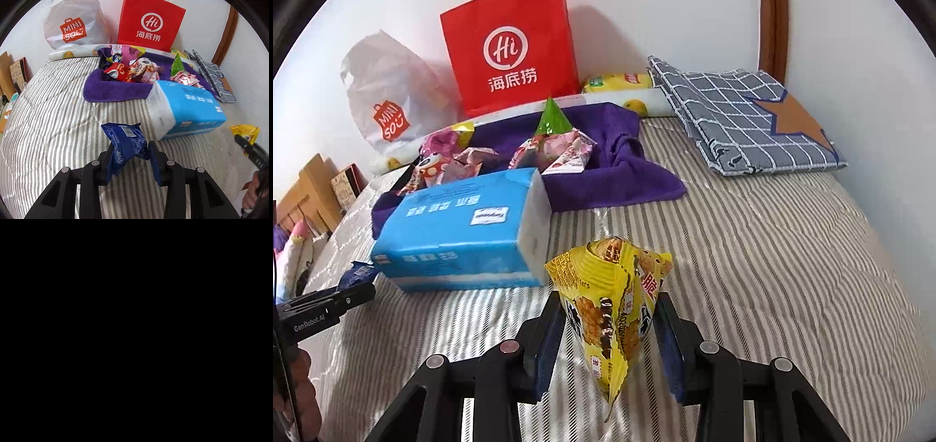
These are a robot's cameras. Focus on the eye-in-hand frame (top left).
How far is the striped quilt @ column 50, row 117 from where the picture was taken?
14.0 cm

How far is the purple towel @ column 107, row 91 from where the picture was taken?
16.7 cm

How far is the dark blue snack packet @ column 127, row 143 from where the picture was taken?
10.2 cm

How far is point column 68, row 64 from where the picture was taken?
25.3 cm

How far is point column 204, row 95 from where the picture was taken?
16.4 cm

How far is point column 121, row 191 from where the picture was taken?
10.4 cm

